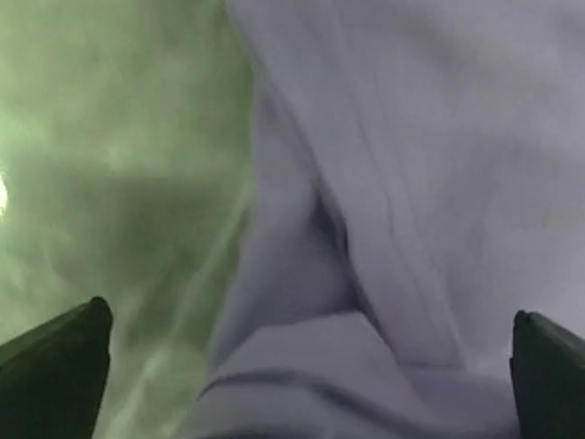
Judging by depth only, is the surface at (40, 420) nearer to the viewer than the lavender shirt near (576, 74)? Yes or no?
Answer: yes
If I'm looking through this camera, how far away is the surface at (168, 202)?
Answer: 17.5 cm
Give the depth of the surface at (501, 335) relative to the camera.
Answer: 18.9 cm
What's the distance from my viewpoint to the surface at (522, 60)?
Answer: 16.6 cm
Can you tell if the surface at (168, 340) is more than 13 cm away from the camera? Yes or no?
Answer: yes
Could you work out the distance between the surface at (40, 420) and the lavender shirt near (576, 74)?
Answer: 14.1 cm
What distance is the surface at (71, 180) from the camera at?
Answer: 16.9 cm
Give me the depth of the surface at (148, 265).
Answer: 17.9 cm
